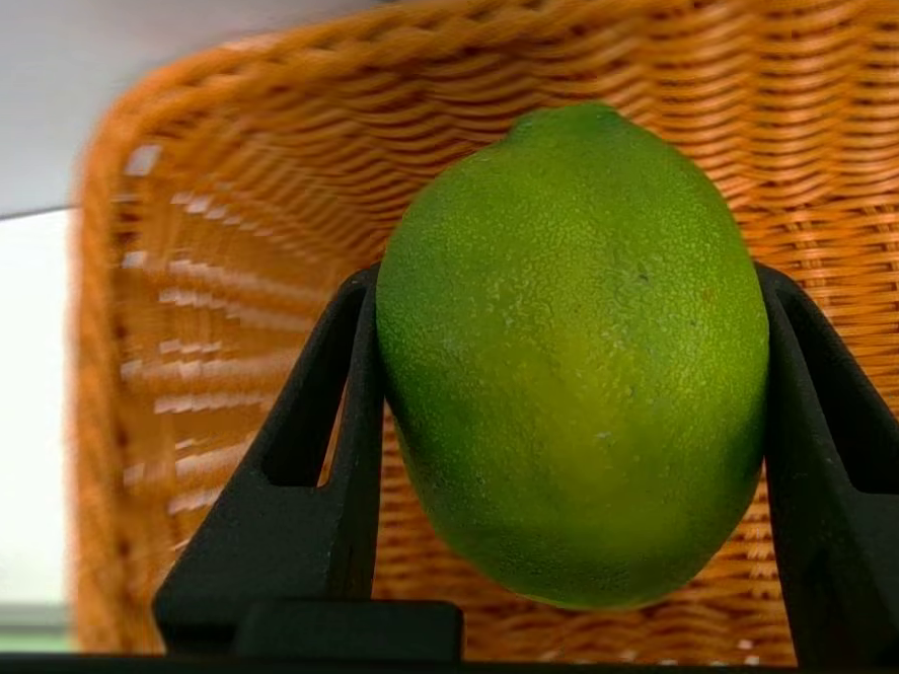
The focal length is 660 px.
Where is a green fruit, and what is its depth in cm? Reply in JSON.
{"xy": [574, 332], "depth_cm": 8.5}
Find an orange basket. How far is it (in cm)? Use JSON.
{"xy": [898, 87], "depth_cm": 15.7}
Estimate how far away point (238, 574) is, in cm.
7.1
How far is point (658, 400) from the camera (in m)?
0.086
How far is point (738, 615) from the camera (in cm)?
18.9
